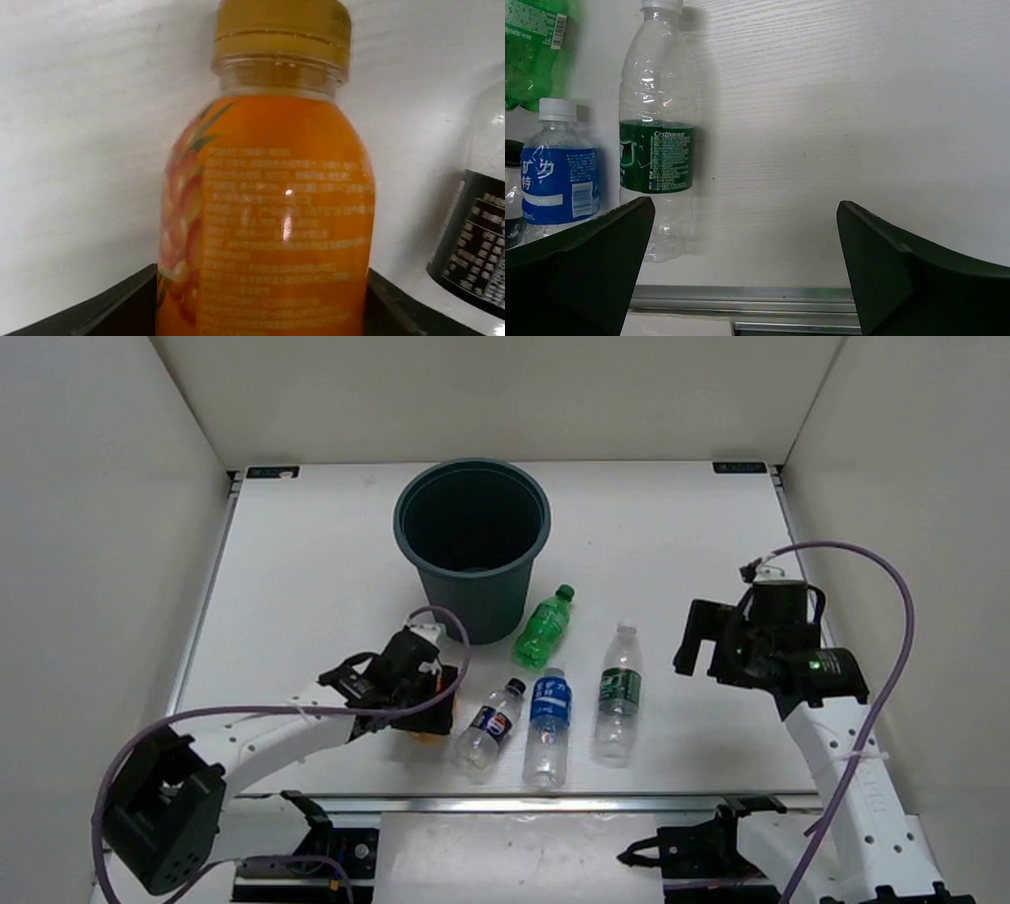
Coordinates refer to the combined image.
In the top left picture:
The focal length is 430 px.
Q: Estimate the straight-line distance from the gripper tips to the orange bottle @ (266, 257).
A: ~0.050 m
